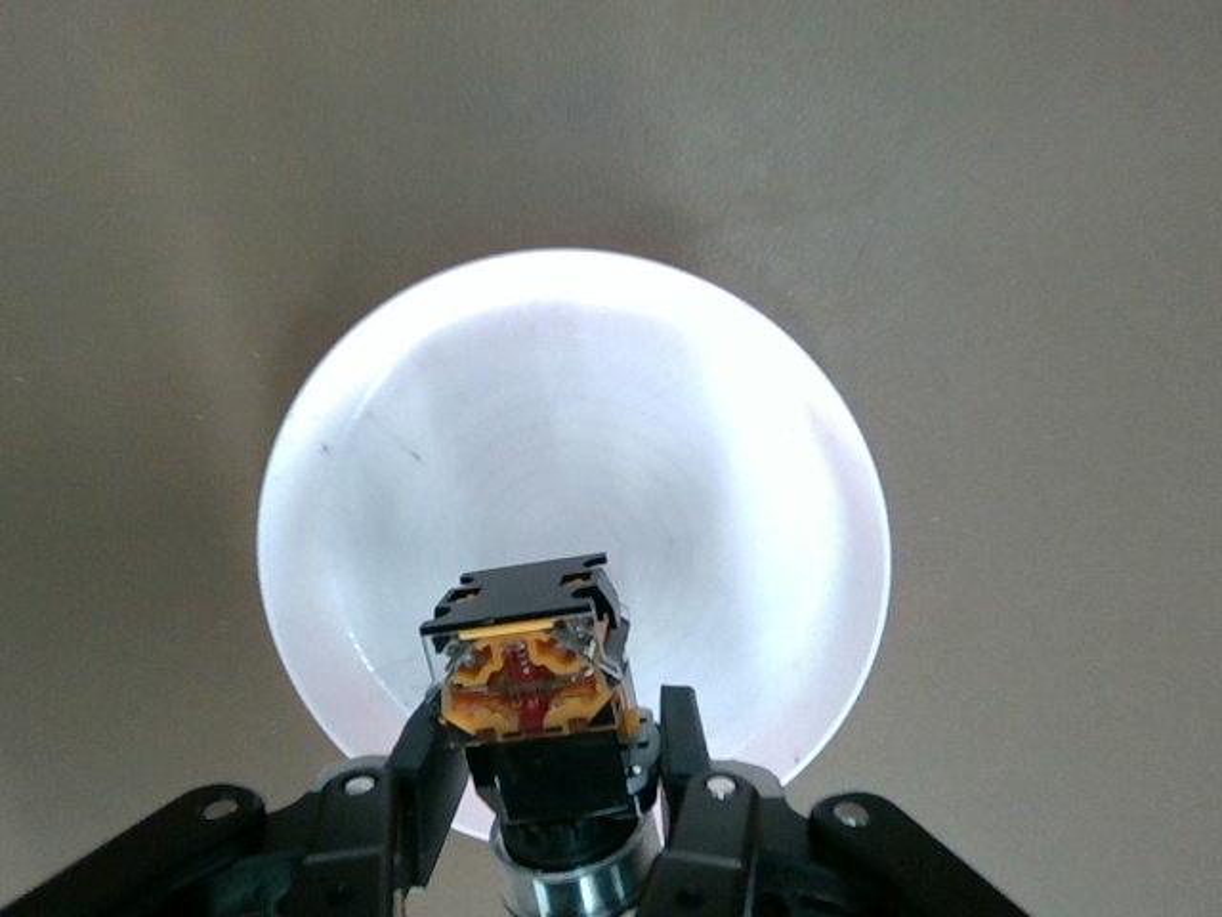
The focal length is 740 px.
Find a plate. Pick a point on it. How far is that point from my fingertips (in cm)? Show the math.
Where the fingertips would meet: at (567, 730), depth ≈ 16.4 cm
Plate: at (537, 405), depth ≈ 21.6 cm
Forward = object depth - fingertip depth = 21.6 - 16.4 = 5.2 cm
Right of the fingertips ≈ -1.2 cm
Down from the fingertips ≈ -7.6 cm
Total distance = √(forward² + right² + down²) = √(5.2² + (-1.2)² + (-7.6)²) = 9.3 cm
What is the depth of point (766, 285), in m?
0.214
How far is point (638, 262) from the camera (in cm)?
19.8
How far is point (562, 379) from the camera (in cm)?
21.4
